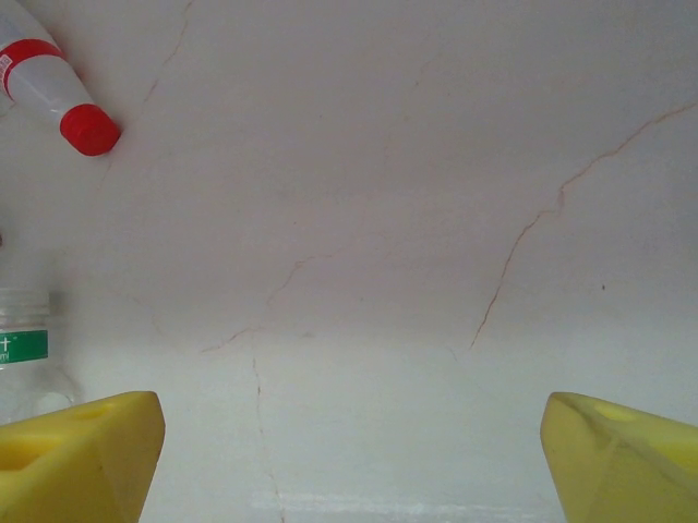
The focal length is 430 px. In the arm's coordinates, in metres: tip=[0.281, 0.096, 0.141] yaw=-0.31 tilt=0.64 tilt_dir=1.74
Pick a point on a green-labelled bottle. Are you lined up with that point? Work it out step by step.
Green-labelled bottle: at (22, 354)
Where the gripper would land if lowered vertically: (434, 351)
Offset right in the picture ≈ -0.250 m
Offset up in the picture ≈ -0.011 m
Picture right, in the arm's axes = (cos(yaw), sin(yaw)) = (cos(-0.31), sin(-0.31)) = (0.952, -0.305)
Picture up, in the arm's axes = (-sin(yaw), cos(yaw)) = (0.305, 0.952)
Move = offset right × picture right + offset up × picture up = -0.250 × (0.952, -0.305) + (-0.011) × (0.305, 0.952) = (-0.241, 0.066) m
New position = tip + move = (0.281, 0.096) + (-0.241, 0.066) = (0.040, 0.162) m
Distance to move = √((-0.241)² + 0.066²) = 0.250 m
Lined up (within 0.02 m)? 0.250 ≥ 0.02, so no
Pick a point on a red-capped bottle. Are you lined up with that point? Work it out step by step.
Red-capped bottle: at (49, 82)
Where the gripper would land if lowered vertically: (434, 351)
Offset right in the picture ≈ -0.241 m
Offset up in the picture ≈ 0.164 m
Picture right, in the arm's axes = (cos(yaw), sin(yaw)) = (cos(-0.31), sin(-0.31)) = (0.952, -0.305)
Picture up, in the arm's axes = (-sin(yaw), cos(yaw)) = (0.305, 0.952)
Move = offset right × picture right + offset up × picture up = -0.241 × (0.952, -0.305) + 0.164 × (0.305, 0.952) = (-0.179, 0.230) m
New position = tip + move = (0.281, 0.096) + (-0.179, 0.230) = (0.102, 0.326) m
Distance to move = √((-0.179)² + 0.230²) = 0.291 m
Lined up (within 0.02 m)? 0.291 ≥ 0.02, so no
